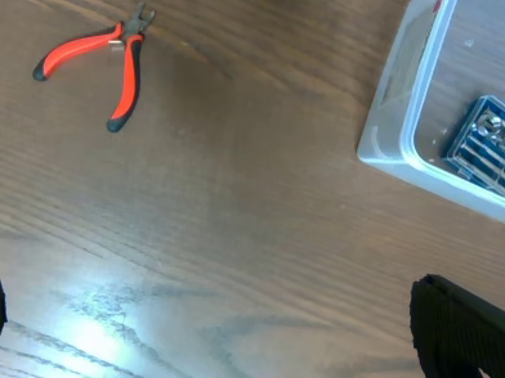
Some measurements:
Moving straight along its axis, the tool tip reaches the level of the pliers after 28.4 cm.
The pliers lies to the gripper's left.
